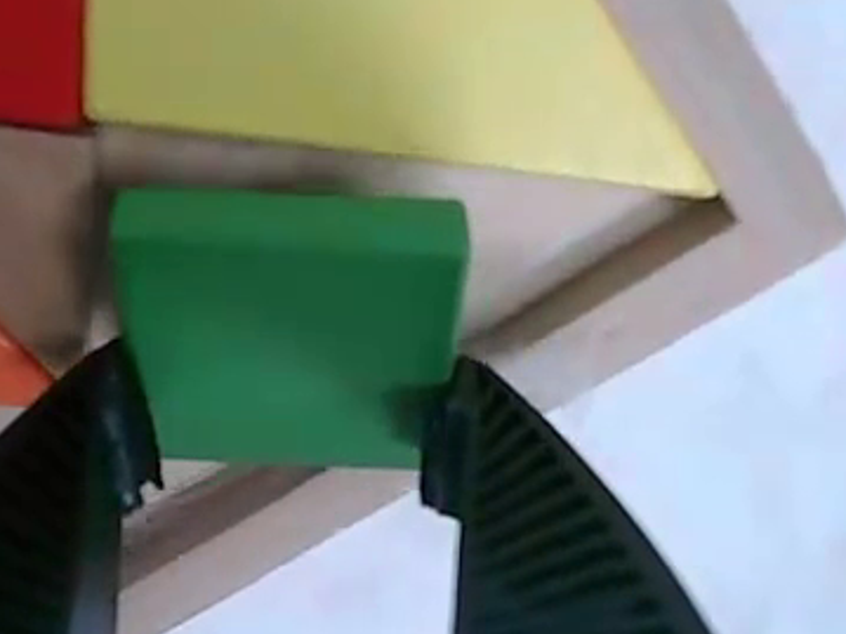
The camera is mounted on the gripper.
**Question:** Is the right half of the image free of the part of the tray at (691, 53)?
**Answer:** no

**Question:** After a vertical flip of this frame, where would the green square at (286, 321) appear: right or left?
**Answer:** left

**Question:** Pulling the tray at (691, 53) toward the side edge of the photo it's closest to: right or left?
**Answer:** right

